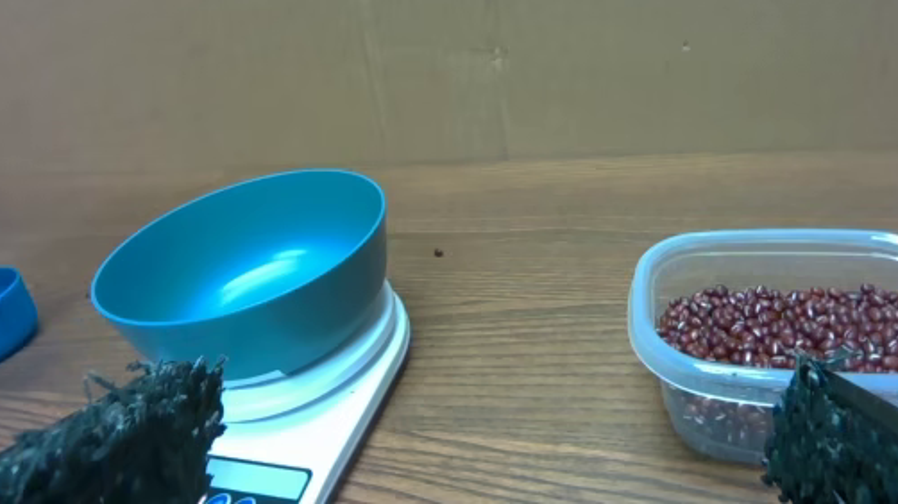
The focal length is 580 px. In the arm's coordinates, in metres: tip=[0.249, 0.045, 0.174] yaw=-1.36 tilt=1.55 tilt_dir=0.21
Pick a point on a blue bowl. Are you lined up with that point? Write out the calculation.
Blue bowl: at (242, 281)
Where the gripper would land, going straight down: below the picture
Offset right in the picture ≈ -0.205 m
Offset up in the picture ≈ 0.260 m
Picture right, in the arm's axes = (cos(yaw), sin(yaw)) = (cos(-1.36), sin(-1.36)) = (0.209, -0.978)
Picture up, in the arm's axes = (-sin(yaw), cos(yaw)) = (0.978, 0.209)
Move = offset right × picture right + offset up × picture up = -0.205 × (0.209, -0.978) + 0.260 × (0.978, 0.209) = (0.211, 0.255) m
New position = tip + move = (0.249, 0.045) + (0.211, 0.255) = (0.460, 0.300) m
Length of the move = √(0.211² + 0.255²) = 0.331 m
Lined up (within 0.02 m)? 0.331 ≥ 0.02, so no
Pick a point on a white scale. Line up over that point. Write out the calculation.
White scale: at (297, 415)
Where the gripper would land, going straight down: below the picture
Offset right in the picture ≈ -0.135 m
Offset up in the picture ≈ 0.154 m
Picture right, in the arm's axes = (cos(yaw), sin(yaw)) = (cos(-1.36), sin(-1.36)) = (0.209, -0.978)
Picture up, in the arm's axes = (-sin(yaw), cos(yaw)) = (0.978, 0.209)
Move = offset right × picture right + offset up × picture up = -0.135 × (0.209, -0.978) + 0.154 × (0.978, 0.209) = (0.122, 0.164) m
New position = tip + move = (0.249, 0.045) + (0.122, 0.164) = (0.371, 0.209) m
Length of the move = √(0.122² + 0.164²) = 0.204 m
Lined up already (within 0.02 m)? 0.204 ≥ 0.02, so no
